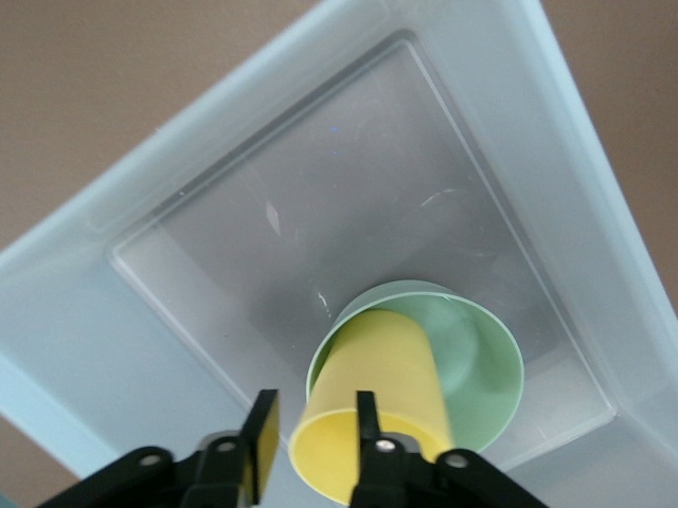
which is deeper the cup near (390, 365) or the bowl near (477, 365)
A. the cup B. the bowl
B. the bowl
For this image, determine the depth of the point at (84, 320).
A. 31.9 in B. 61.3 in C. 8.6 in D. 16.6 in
C. 8.6 in
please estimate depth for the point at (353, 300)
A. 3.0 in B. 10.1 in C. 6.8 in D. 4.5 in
B. 10.1 in
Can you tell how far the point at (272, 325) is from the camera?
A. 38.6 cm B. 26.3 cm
B. 26.3 cm
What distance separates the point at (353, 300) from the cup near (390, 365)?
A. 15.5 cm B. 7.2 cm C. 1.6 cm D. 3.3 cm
B. 7.2 cm
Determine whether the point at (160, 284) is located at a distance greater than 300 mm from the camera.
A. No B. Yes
A. No
